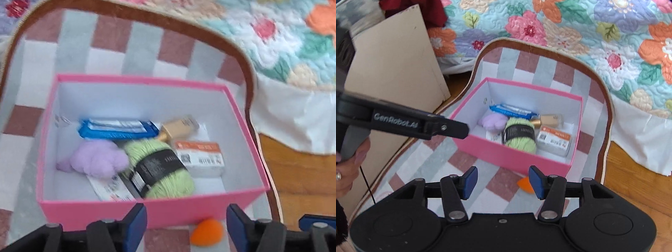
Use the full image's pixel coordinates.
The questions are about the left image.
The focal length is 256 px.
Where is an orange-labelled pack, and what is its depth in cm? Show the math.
Pixel: (202, 158)
Opposite edges: (199, 141), (199, 177)
Size in pixels = 177 - 141 = 36 px
True size ≈ 6.1 cm
Distance = focal length × true size / size in pixels = 256 × 6.1 / 36 = 43.4 cm
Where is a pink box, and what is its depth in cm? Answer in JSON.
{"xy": [100, 208], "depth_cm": 26.2}
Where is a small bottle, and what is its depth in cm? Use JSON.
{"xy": [180, 129], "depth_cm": 44.4}
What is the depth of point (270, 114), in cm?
53.9
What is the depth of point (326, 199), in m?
0.51
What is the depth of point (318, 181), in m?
0.54
